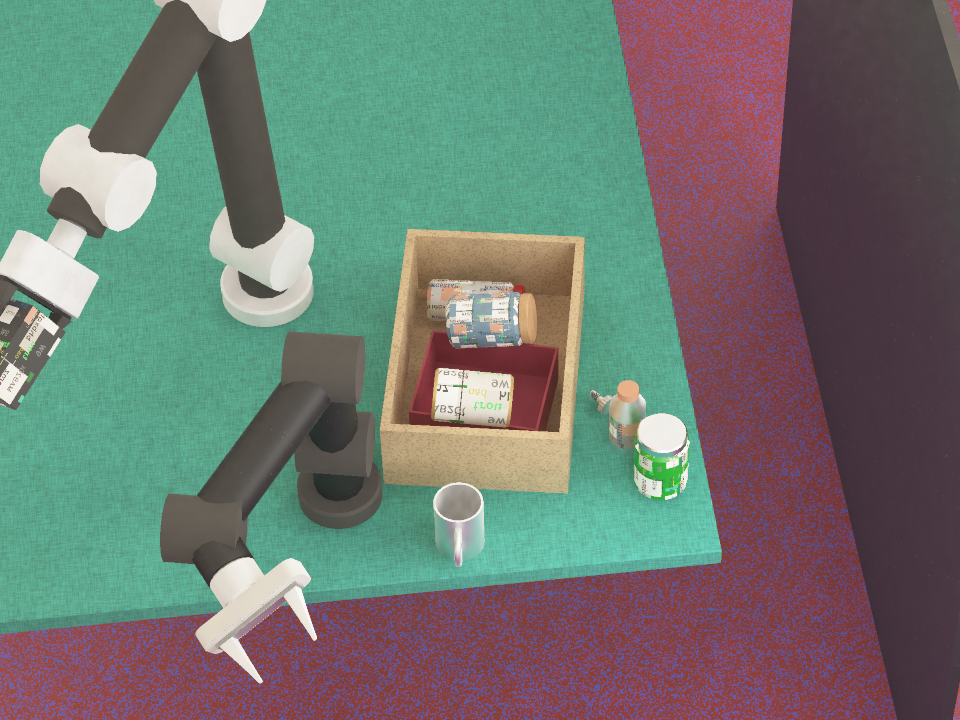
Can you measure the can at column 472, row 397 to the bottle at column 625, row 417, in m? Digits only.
0.22
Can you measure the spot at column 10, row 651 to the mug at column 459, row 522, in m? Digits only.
1.22
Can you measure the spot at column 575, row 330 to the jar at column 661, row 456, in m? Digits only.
0.24
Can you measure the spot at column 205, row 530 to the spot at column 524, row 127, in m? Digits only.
1.09
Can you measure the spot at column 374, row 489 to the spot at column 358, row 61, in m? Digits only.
0.90
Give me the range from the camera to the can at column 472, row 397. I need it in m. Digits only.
3.93
